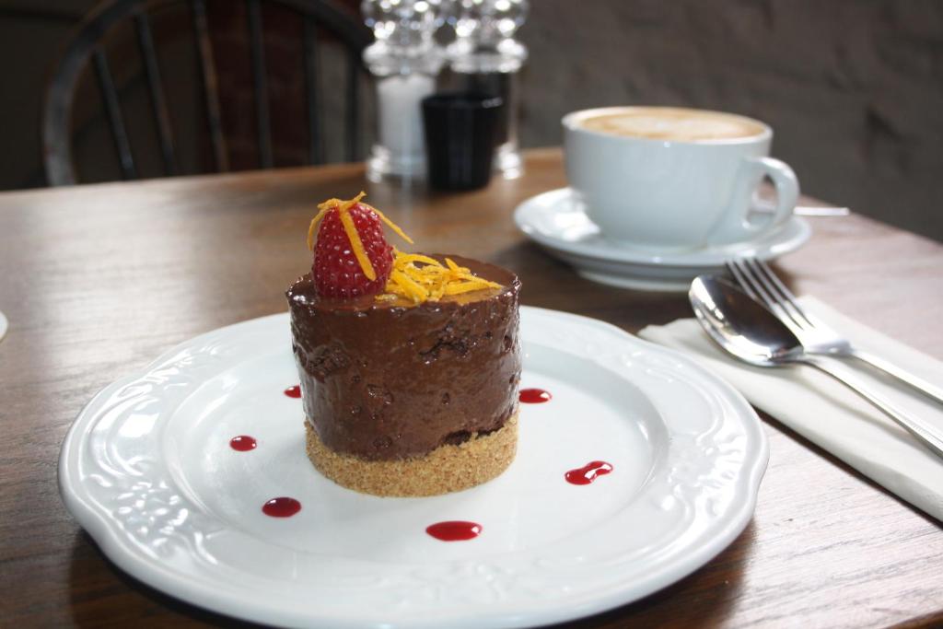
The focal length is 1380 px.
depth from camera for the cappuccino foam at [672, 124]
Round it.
Approx. 71 cm

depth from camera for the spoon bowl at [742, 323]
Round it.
Approx. 59 cm

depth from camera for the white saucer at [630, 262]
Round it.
Approx. 65 cm

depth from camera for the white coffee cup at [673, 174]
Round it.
Approx. 67 cm

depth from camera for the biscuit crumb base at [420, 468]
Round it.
Approx. 50 cm

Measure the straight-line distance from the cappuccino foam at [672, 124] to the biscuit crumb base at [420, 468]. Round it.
Approx. 29 cm

